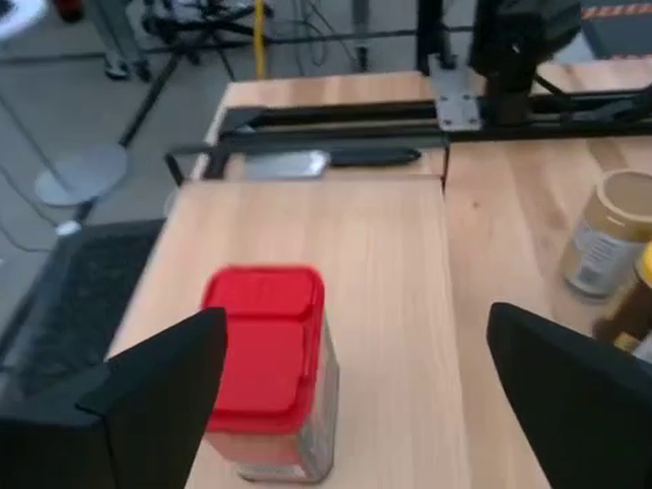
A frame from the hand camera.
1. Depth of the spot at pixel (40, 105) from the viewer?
Depth: 237.9 cm.
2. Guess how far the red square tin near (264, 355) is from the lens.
About 15.2 cm.
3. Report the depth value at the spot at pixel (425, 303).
25.4 cm or so.
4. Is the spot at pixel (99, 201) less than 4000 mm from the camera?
yes
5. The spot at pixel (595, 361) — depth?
Its depth is about 7.1 cm.
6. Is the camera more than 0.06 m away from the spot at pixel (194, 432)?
yes
